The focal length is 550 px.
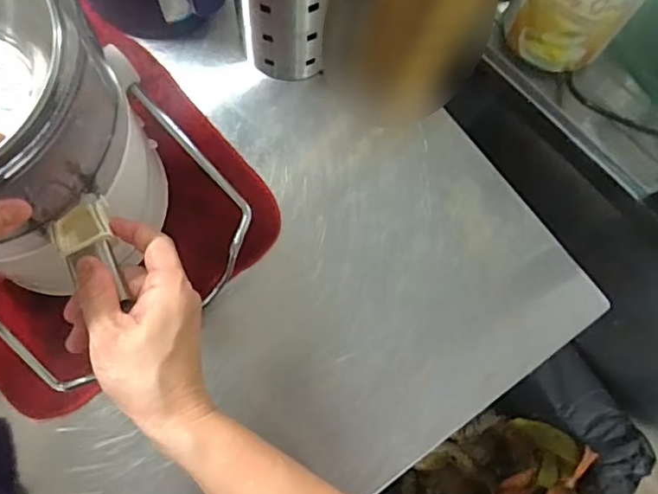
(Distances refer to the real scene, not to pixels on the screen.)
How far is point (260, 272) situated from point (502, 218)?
230mm

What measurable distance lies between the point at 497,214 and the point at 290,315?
0.214 m

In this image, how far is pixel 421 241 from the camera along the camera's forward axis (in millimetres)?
531

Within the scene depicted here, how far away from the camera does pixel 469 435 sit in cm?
96.9

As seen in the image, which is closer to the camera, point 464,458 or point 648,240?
point 648,240

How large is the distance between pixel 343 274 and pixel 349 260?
0.046 ft

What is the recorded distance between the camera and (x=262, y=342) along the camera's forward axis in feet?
1.601

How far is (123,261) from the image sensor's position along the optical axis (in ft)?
1.097

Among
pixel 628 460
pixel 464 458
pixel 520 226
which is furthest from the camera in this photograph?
pixel 464 458

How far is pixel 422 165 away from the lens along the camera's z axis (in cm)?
54.2

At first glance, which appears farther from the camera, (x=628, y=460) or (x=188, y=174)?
(x=628, y=460)

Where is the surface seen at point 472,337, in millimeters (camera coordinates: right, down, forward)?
(127, 83, 517)

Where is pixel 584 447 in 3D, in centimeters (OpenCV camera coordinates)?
(37.0, 29.6, 85.2)

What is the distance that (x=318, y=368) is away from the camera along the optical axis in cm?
49.3

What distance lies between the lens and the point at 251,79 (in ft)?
1.811

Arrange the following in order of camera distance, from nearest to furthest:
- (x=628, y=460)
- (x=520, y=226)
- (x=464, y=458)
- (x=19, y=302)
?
(x=19, y=302)
(x=520, y=226)
(x=628, y=460)
(x=464, y=458)

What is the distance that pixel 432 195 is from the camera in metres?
0.536

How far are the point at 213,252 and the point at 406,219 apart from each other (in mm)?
184

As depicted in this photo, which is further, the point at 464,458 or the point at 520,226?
the point at 464,458

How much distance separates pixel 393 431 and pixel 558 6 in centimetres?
39.4

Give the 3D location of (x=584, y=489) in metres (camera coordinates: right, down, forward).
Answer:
(0.377, 0.363, 0.867)

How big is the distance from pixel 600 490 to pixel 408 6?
0.745 m

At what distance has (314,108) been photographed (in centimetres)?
54.7
